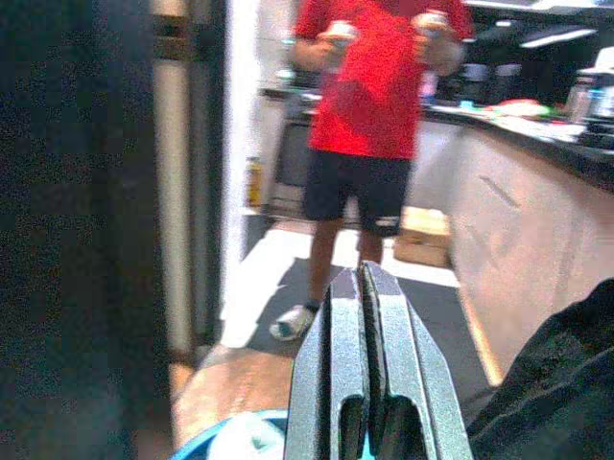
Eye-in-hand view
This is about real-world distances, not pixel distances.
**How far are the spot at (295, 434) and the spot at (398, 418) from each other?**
approximately 1.9 cm

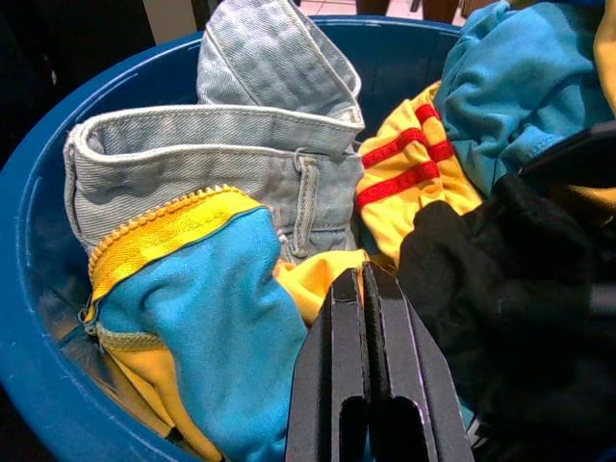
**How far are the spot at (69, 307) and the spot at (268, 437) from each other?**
approximately 8.8 cm

